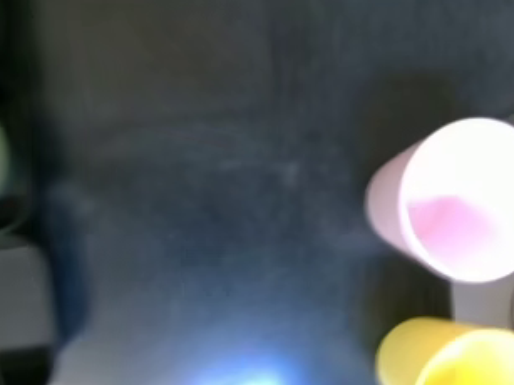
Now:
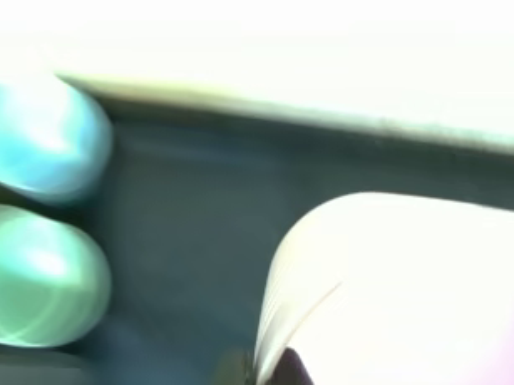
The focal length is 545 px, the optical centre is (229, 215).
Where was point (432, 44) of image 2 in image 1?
out of view
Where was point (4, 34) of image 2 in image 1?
out of view
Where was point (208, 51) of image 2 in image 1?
out of view
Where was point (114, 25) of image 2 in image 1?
out of view
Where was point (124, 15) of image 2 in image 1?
out of view
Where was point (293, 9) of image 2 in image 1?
out of view
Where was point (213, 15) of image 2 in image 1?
out of view
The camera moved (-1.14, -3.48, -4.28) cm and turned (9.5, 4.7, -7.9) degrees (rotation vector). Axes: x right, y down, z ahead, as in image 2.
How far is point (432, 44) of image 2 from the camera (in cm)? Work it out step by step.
Match in image 1: out of view, so can't triangulate
Depth ≈ 35.9 cm
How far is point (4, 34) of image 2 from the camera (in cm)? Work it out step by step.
Match in image 1: out of view, so can't triangulate
Depth ≈ 31.8 cm
